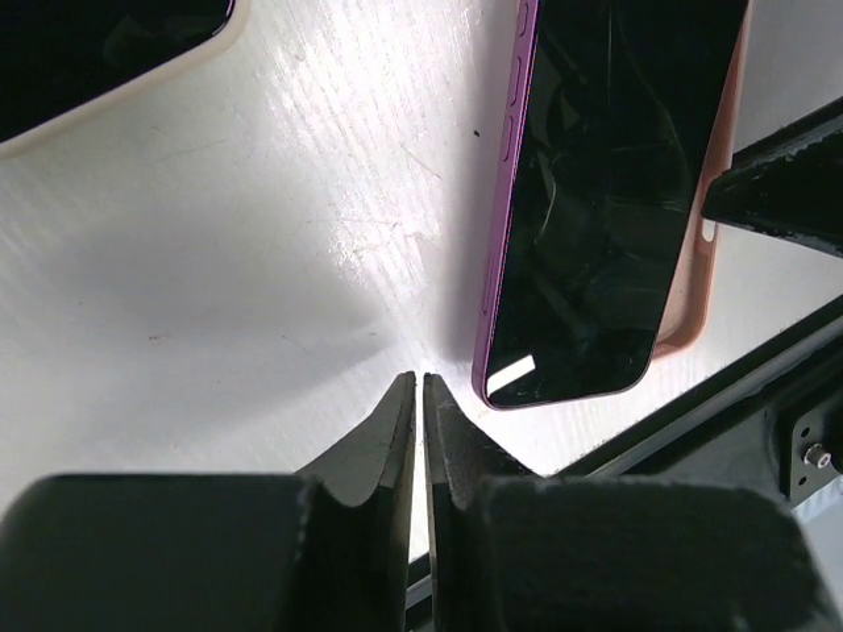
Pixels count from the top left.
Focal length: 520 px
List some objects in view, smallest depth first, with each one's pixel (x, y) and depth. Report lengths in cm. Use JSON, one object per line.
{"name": "black smartphone", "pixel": [61, 61], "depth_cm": 10.2}
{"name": "purple smartphone", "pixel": [613, 105], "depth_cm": 14.6}
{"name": "pink phone case", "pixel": [685, 317], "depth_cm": 21.0}

